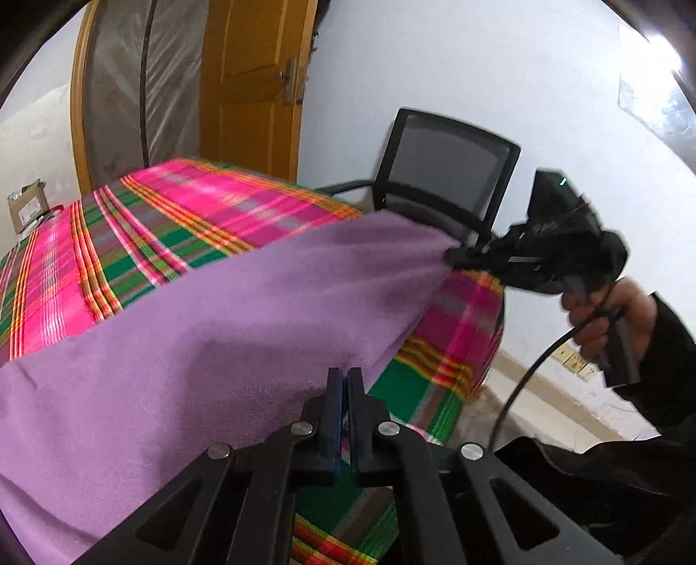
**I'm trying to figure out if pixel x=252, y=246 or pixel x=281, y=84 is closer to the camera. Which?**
I'd say pixel x=252, y=246.

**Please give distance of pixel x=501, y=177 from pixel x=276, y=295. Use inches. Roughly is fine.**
approx 31 in

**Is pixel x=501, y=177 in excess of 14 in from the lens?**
Yes.

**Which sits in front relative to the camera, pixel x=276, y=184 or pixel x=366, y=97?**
Pixel x=276, y=184 is closer to the camera.

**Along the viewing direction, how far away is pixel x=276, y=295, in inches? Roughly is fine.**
7 in, roughly.

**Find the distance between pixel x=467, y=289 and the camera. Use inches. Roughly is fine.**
The depth is 10 in.

